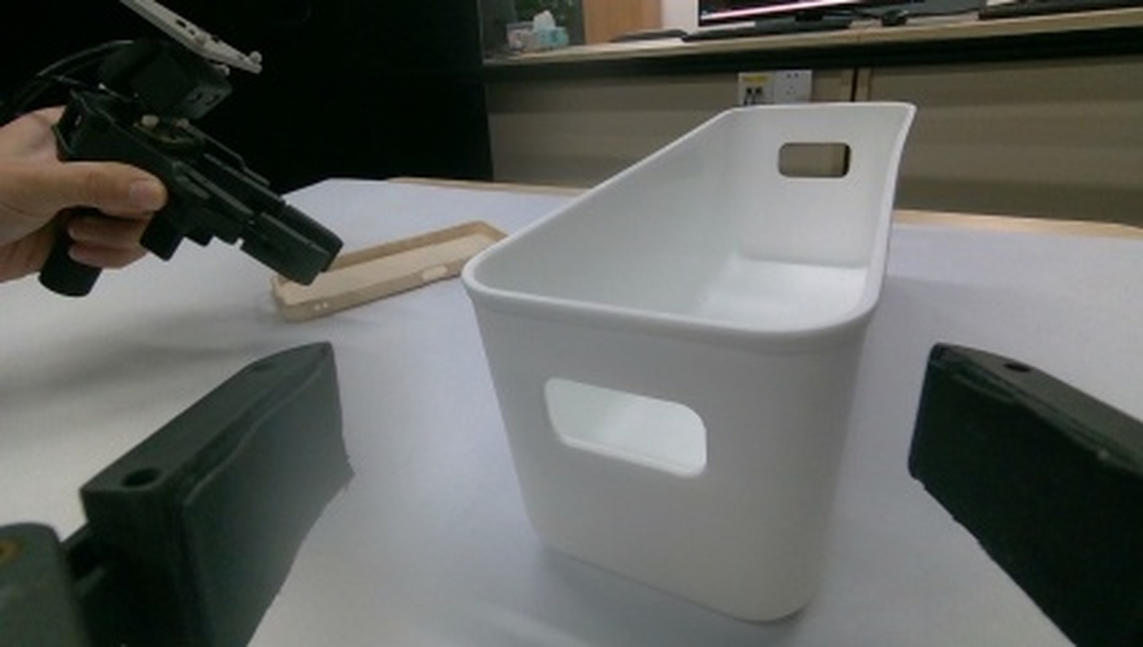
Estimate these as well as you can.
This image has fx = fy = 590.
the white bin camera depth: 11 cm
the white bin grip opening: 9 cm
